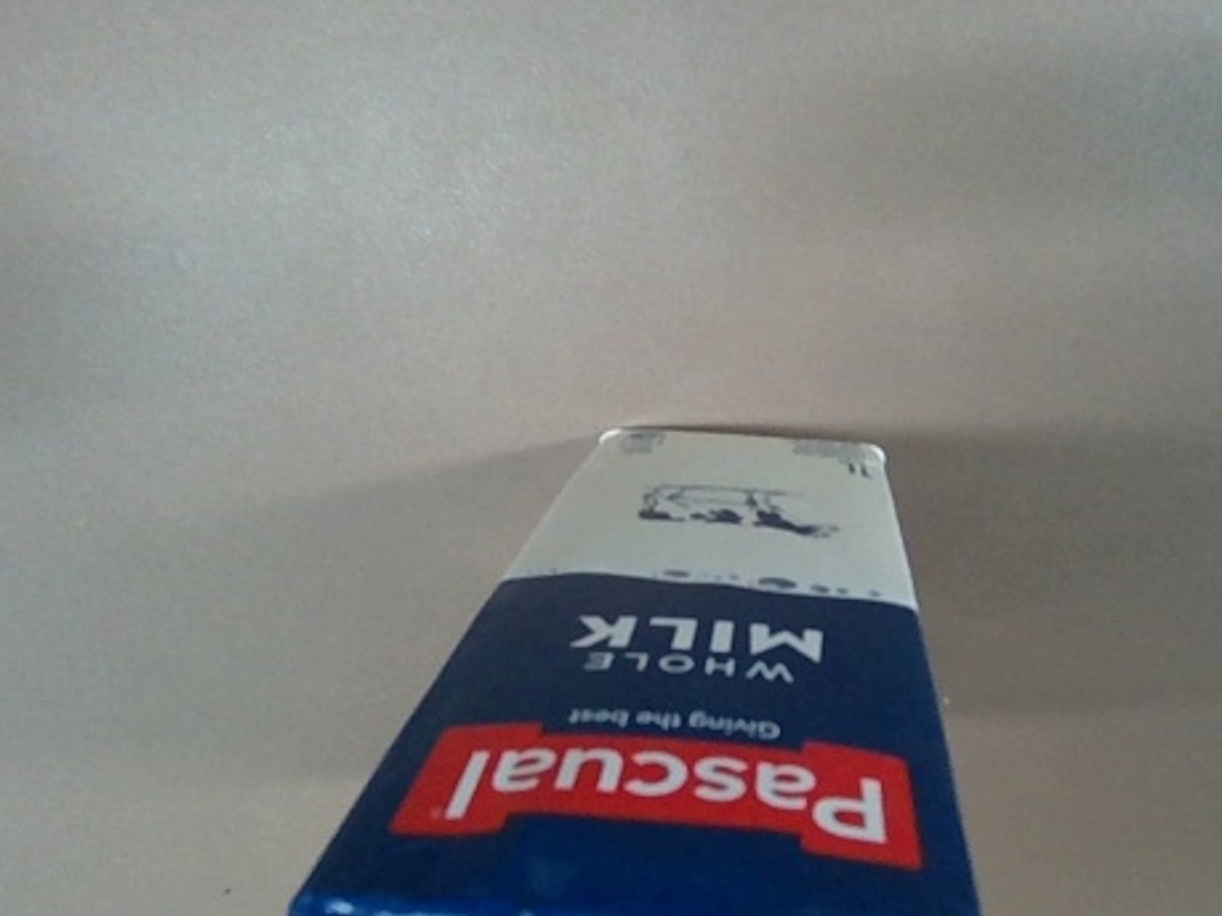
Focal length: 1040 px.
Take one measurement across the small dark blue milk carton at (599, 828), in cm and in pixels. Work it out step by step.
Physical size ≈ 7.0 cm
Endpoints: (303, 888), (945, 758)
Size in pixels = √((945 − 303)² + (888 − 758)²) = 655 px
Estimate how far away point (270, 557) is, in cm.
29.0
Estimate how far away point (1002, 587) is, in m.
0.28
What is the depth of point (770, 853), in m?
0.10
